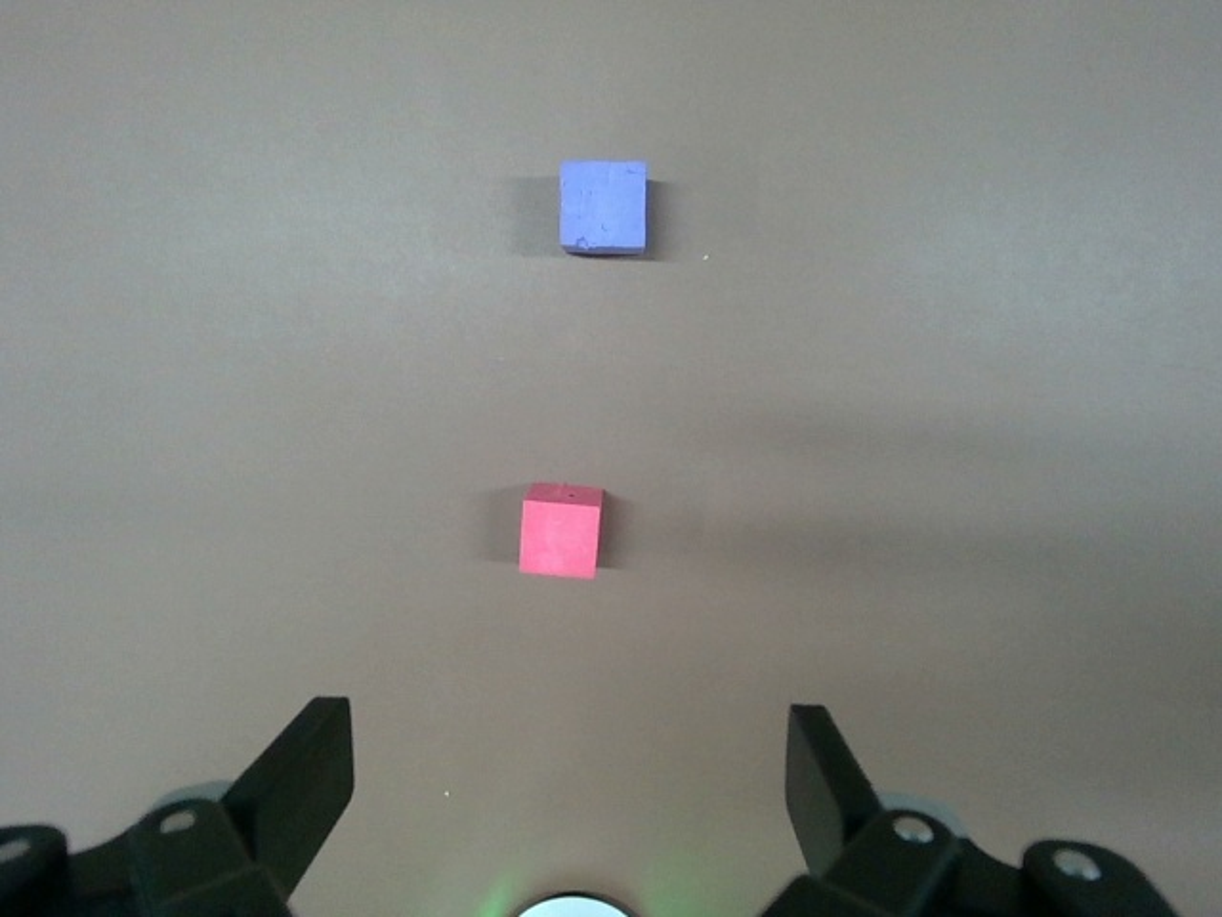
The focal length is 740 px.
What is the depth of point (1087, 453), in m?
0.62
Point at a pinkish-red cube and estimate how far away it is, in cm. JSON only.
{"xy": [562, 514], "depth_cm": 57.1}
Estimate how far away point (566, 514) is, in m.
0.57
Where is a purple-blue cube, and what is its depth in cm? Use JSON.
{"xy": [600, 191], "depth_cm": 52.4}
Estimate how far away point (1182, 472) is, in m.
0.62
